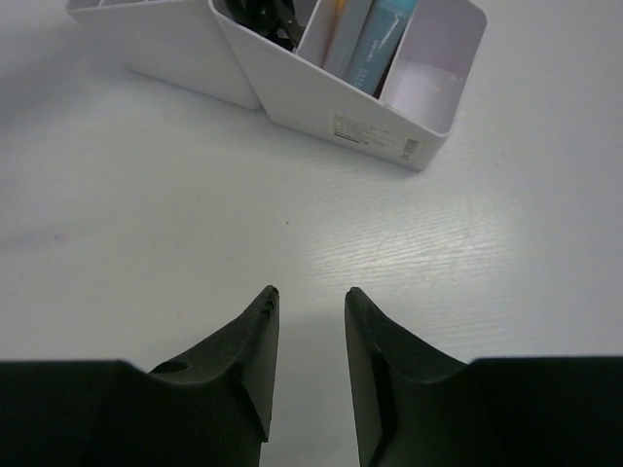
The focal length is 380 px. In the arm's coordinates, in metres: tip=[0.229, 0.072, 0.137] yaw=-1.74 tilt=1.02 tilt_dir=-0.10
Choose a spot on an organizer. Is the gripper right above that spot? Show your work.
Organizer: pixel (187, 43)
Spot straight below the gripper: (334, 300)
Offset right in the picture ≈ -0.089 m
Offset up in the picture ≈ 0.165 m
Picture right, in the arm's axes = (cos(yaw), sin(yaw)) = (cos(-1.74), sin(-1.74)) = (-0.168, -0.986)
Picture up, in the arm's axes = (-sin(yaw), cos(yaw)) = (0.986, -0.168)
Move = offset right × picture right + offset up × picture up = -0.089 × (-0.168, -0.986) + 0.165 × (0.986, -0.168) = (0.178, 0.060) m
New position = tip + move = (0.229, 0.072) + (0.178, 0.060) = (0.407, 0.132) m
Length of the move = √(0.178² + 0.060²) = 0.188 m
Lined up (within 0.02 m)? 0.188 ≥ 0.02, so no
